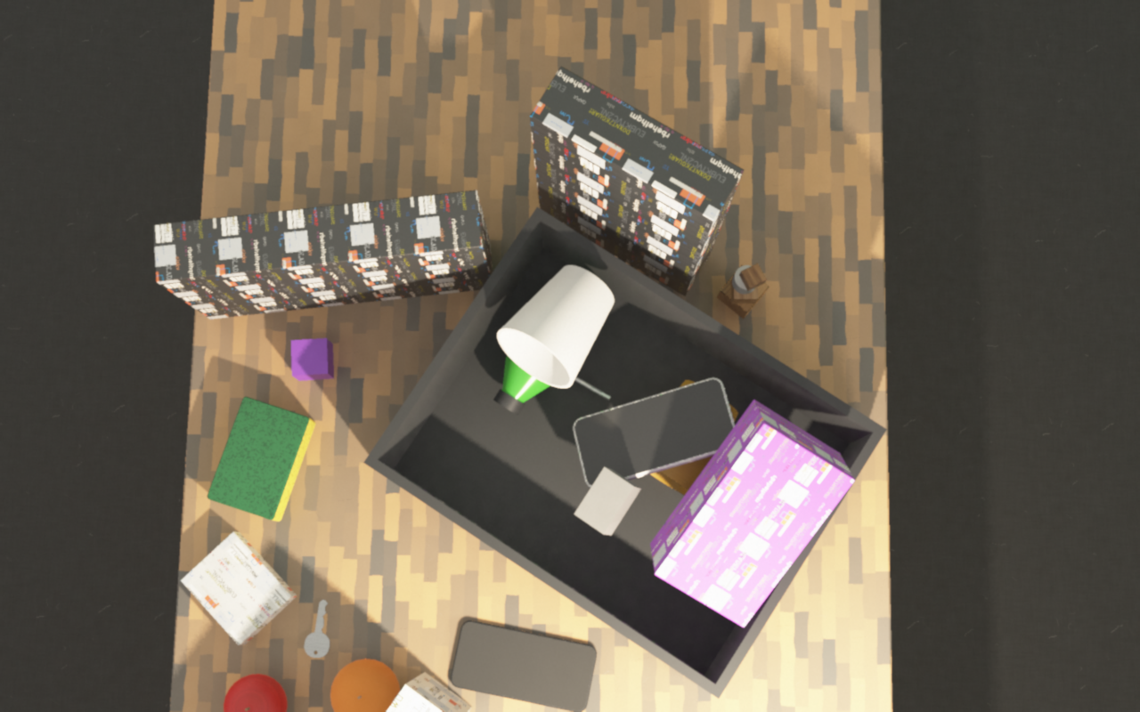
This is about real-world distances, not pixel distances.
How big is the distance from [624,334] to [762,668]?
371mm

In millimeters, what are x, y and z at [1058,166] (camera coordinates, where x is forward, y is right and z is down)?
(2388, 844, -327)

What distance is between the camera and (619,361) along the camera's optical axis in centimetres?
144.8

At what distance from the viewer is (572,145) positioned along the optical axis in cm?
117.6

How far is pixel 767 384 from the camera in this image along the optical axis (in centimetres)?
140.8

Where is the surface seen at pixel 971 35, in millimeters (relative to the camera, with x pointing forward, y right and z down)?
(2426, 705, -564)

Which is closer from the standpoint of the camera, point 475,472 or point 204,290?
point 204,290

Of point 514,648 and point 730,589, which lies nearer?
point 730,589

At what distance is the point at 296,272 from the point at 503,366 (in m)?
0.256

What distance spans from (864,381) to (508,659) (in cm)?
46.7

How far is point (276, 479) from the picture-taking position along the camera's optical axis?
1.394m

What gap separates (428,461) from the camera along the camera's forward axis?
4.700 ft

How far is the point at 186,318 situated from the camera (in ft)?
7.731

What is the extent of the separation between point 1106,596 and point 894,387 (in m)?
0.483

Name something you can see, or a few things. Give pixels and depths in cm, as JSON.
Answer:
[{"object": "block", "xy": [753, 277], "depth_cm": 135.9}, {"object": "box", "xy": [239, 588], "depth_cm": 138.8}]

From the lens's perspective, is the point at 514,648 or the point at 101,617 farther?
the point at 101,617

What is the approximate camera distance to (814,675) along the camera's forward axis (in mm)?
1399

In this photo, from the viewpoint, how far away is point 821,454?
1.243 metres
